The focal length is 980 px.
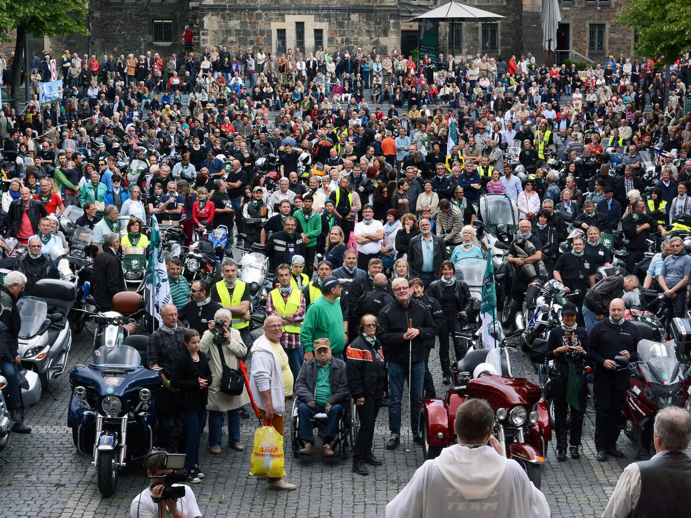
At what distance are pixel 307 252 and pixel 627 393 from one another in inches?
253

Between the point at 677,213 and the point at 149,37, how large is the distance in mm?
42407

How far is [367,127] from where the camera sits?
2508cm

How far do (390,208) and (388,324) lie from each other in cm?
693

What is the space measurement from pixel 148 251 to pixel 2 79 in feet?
87.1

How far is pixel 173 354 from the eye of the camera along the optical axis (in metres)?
10.3

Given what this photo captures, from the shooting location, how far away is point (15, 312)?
11.2 metres

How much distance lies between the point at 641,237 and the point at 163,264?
7.81 meters

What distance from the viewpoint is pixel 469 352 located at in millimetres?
10391

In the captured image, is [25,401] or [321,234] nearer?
[25,401]

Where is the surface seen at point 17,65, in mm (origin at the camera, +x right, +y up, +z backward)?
(-11221, 6624, -33406)

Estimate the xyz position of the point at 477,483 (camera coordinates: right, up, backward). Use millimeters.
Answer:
(631, -1076, -4691)

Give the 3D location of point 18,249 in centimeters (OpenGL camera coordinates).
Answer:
(-501, 14, -1500)

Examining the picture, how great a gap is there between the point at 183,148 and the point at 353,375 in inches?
585

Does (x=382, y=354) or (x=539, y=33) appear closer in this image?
(x=382, y=354)

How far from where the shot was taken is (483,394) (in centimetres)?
909

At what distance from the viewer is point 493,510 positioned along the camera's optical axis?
471 cm

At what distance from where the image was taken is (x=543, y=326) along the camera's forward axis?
464 inches

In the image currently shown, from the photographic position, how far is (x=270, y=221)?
1512 centimetres

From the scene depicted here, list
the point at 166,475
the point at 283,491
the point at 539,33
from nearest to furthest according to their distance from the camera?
the point at 166,475 → the point at 283,491 → the point at 539,33

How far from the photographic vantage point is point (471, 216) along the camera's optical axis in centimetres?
1797

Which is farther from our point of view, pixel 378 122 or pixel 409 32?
pixel 409 32

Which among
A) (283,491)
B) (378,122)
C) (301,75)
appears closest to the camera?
(283,491)
